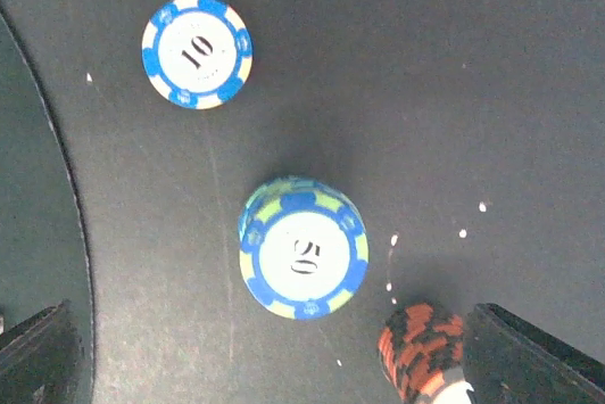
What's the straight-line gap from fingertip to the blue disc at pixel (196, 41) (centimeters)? ~10.7 cm
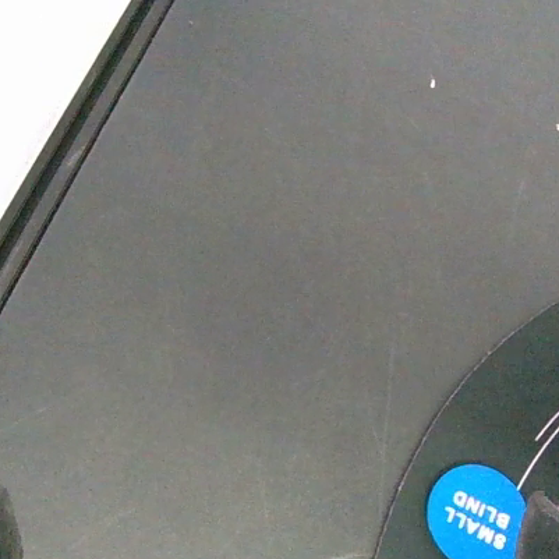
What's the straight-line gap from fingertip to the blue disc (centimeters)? ~19.5 cm
